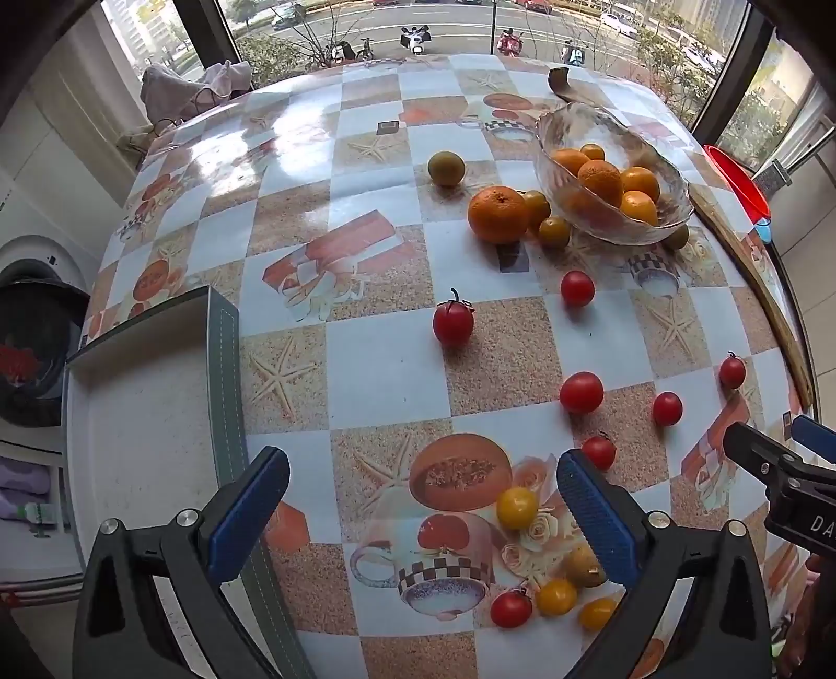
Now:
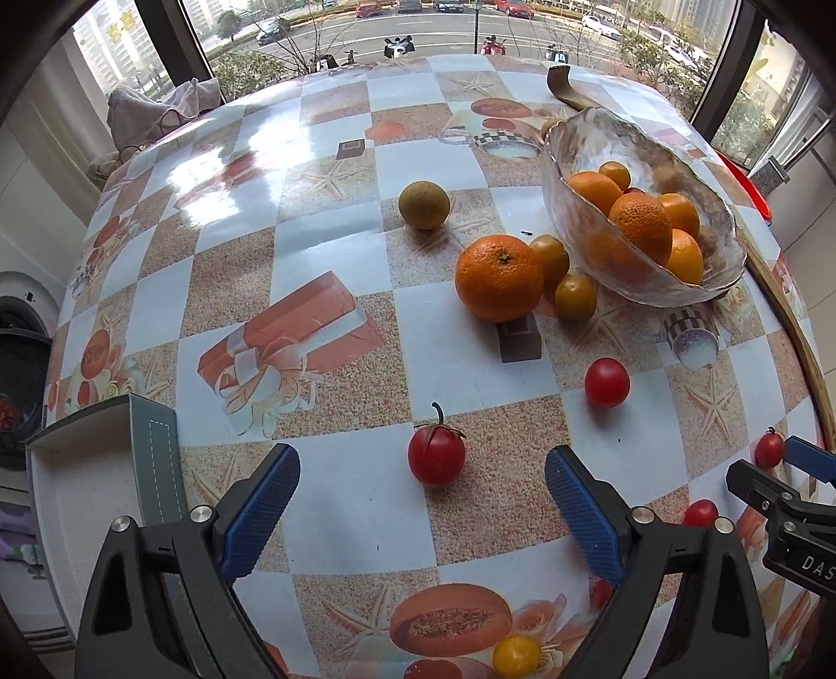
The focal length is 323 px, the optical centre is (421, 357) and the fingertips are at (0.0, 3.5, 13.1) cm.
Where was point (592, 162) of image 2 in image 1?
[575, 144]
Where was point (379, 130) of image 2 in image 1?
[409, 115]
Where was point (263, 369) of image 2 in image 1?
[321, 273]
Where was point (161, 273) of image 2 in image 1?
[224, 213]
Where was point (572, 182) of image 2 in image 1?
[554, 154]
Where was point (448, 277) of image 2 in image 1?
[463, 217]
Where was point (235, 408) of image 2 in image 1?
[296, 302]
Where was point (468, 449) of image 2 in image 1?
[475, 326]
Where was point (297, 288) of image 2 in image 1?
[350, 220]
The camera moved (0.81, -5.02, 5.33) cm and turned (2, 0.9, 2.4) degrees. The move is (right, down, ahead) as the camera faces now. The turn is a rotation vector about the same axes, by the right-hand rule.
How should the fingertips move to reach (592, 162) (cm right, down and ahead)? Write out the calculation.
Same point in image 1: (575, 144)
Lens distortion: too large to triangulate
Depth ≈ 16.1 cm
Right of the camera ≈ 11.2 cm
Down from the camera ≈ -12.8 cm
Offset = (right, down, depth) − fingertips = (11.2, -12.8, 16.1) − (0.0, 3.5, 13.1) = (11.2, -16.3, 3.0) cm
Between the fingers? no
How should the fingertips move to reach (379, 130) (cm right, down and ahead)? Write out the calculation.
Same point in image 1: (409, 115)
Lens distortion: too large to triangulate
Depth ≈ 20.1 cm
Right of the camera ≈ -3.2 cm
Down from the camera ≈ -17.3 cm
Offset = (right, down, depth) − fingertips = (-3.2, -17.3, 20.1) − (0.0, 3.5, 13.1) = (-3.2, -20.8, 7.0) cm
Between the fingers? no
